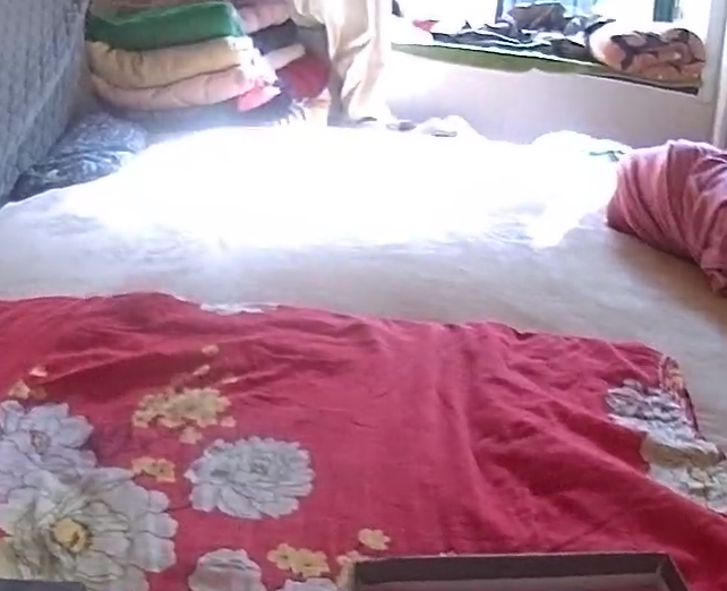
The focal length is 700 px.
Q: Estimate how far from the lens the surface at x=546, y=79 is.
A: Approx. 2.89 m
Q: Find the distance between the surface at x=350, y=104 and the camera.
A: Approx. 2.69 m
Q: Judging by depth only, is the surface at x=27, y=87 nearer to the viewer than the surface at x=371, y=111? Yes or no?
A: Yes
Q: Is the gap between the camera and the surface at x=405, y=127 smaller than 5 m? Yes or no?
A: Yes
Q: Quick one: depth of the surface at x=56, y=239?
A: Approx. 1.05 m
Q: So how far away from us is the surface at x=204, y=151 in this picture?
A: Approx. 1.67 m
